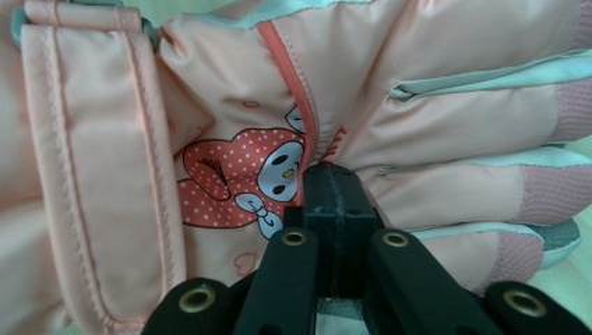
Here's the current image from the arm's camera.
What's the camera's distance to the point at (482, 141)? 98 mm
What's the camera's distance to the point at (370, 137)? 101 mm
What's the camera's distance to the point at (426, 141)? 98 mm
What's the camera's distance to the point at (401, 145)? 99 mm
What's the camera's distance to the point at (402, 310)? 51 mm
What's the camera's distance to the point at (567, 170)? 93 mm
